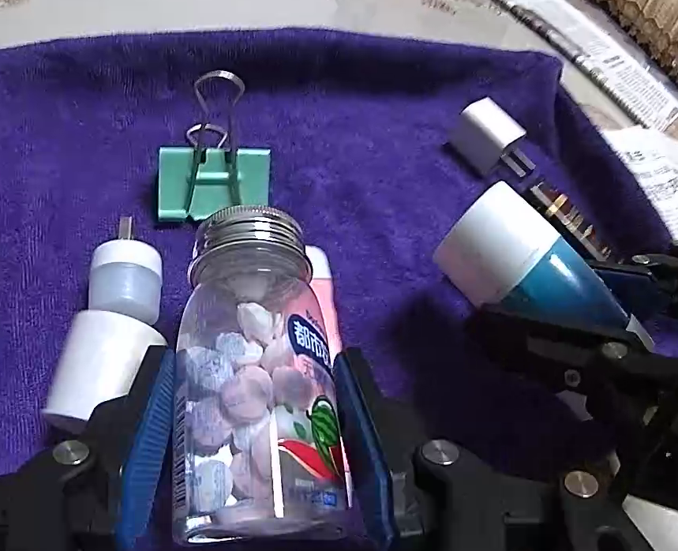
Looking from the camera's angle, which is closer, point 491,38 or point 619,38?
point 491,38

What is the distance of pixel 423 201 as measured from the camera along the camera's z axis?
21.4cm

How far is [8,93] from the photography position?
0.153 meters

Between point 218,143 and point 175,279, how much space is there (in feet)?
0.228

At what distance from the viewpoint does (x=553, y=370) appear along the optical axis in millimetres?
119

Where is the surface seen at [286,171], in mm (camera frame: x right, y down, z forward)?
(-22, -43, 199)

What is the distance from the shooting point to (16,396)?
11.9 cm

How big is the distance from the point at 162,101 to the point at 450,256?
138 mm

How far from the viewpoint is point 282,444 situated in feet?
0.269

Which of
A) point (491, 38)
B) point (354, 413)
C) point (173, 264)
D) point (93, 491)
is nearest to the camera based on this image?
point (93, 491)

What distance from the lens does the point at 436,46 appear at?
23.9cm

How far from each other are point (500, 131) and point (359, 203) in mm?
85

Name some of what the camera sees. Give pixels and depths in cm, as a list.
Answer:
- candy bottle (258, 384): 8.8 cm

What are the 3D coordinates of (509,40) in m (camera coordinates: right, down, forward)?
(0.156, -0.197, 0.369)

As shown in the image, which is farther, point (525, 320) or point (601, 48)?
point (601, 48)

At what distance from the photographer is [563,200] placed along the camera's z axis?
0.234 meters

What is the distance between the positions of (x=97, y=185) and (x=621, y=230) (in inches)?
10.35

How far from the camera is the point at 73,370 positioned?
109 mm
